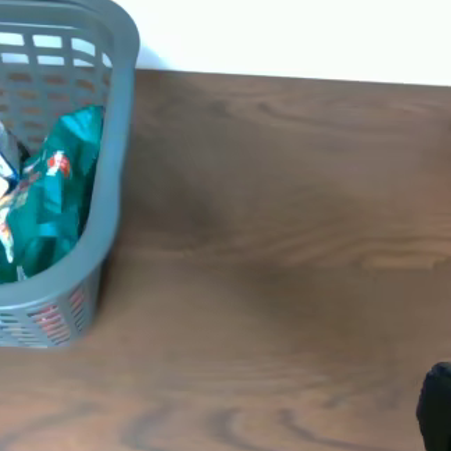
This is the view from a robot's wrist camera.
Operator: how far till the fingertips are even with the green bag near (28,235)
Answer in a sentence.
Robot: The along-axis distance from the fingertips to the green bag near (28,235) works out to 28.1 centimetres.
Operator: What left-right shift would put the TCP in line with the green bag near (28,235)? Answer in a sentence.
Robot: To line the gripper up with the green bag near (28,235), it needs to move 13.0 centimetres left.
